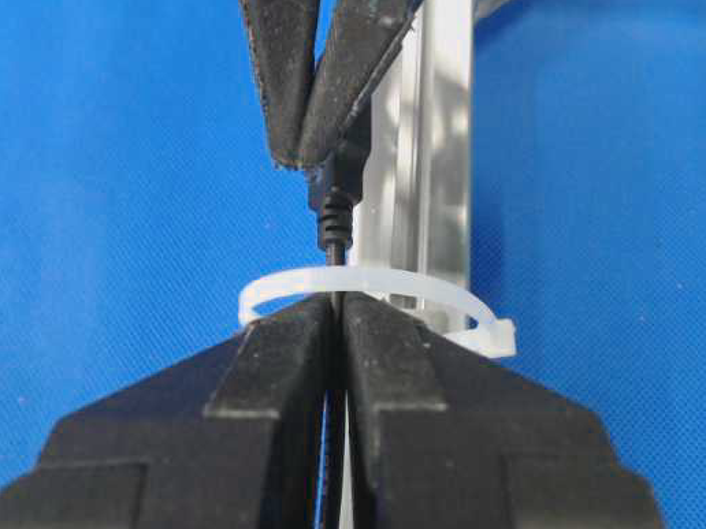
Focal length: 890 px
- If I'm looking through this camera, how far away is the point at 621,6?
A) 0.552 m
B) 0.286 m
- B) 0.286 m
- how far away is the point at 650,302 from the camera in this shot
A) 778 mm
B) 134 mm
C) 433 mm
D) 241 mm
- D) 241 mm
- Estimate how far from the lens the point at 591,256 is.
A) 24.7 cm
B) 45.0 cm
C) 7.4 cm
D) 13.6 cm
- A) 24.7 cm
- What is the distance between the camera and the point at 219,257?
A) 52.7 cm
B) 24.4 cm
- B) 24.4 cm
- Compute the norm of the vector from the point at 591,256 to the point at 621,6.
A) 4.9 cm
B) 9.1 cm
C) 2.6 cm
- B) 9.1 cm
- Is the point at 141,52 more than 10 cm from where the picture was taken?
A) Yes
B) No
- A) Yes
